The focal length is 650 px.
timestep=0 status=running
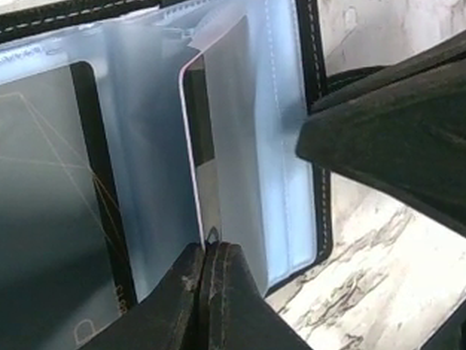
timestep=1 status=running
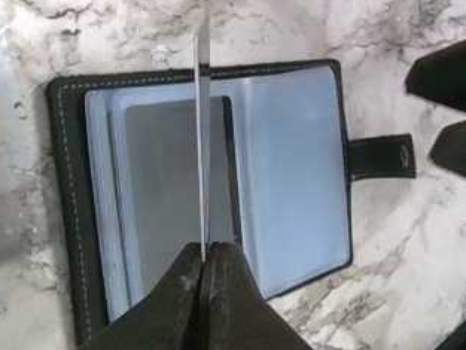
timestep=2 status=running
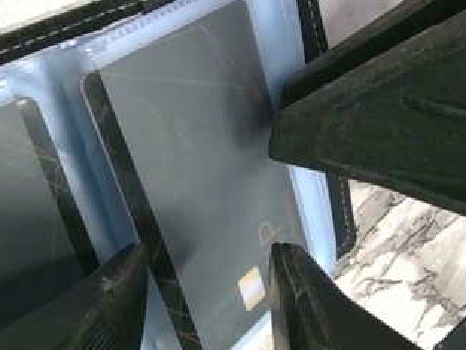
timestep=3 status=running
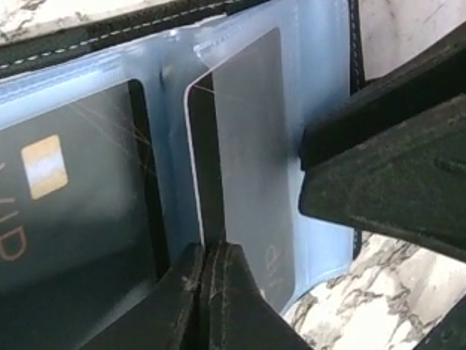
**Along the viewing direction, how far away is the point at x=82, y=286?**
Approximately 13.9 cm

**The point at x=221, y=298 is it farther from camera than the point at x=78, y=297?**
No

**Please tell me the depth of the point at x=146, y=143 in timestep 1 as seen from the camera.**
Approximately 22.7 cm

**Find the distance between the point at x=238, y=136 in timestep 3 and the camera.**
Approximately 16.4 cm

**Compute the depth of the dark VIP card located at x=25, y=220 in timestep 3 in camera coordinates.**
Approximately 12.5 cm

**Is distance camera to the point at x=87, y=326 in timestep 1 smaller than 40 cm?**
Yes

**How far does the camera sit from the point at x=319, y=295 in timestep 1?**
Approximately 31.9 cm

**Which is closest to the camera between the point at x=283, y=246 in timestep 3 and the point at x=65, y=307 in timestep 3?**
The point at x=65, y=307 in timestep 3

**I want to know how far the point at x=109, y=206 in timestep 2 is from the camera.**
Approximately 14.9 cm

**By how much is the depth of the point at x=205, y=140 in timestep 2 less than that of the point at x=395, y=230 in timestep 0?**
9.7 cm

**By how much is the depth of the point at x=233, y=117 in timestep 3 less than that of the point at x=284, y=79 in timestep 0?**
2.7 cm

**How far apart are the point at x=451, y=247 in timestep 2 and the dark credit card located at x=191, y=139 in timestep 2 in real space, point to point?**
Approximately 16.3 cm

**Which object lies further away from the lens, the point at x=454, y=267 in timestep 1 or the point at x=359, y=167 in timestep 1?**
The point at x=454, y=267 in timestep 1

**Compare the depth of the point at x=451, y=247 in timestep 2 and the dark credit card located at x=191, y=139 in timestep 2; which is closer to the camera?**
The dark credit card located at x=191, y=139 in timestep 2

